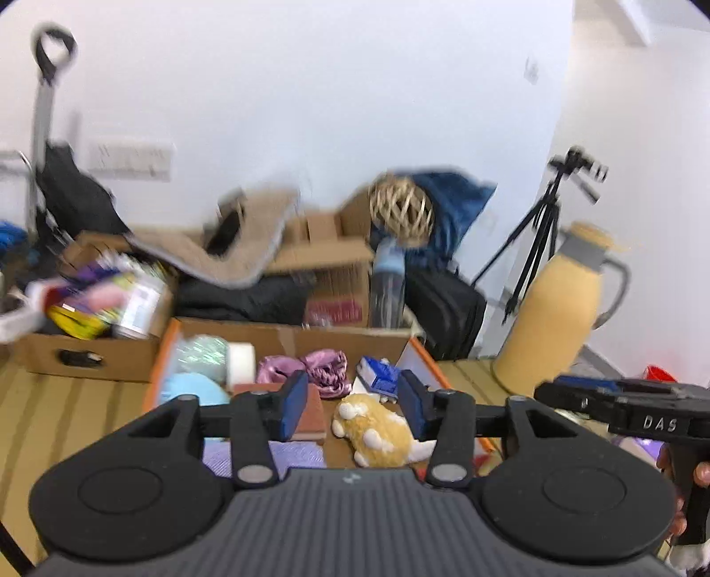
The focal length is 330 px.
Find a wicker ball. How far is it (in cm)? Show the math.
Pixel: (400, 209)
Opposite edges: (370, 185), (431, 229)
Apparent size = √((431 − 370)² + (229 − 185)²) = 75 px
Real size ≈ 21.4 cm
Depth = focal length × real size ÷ apparent size = 330 × 21.4 ÷ 75 = 94.2 cm
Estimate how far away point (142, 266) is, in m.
0.491
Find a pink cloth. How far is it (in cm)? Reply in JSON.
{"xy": [326, 367], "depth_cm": 41.3}
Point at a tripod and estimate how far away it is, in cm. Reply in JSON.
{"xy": [543, 215], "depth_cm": 92.1}
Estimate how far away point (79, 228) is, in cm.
50.4
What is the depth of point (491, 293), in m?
1.338
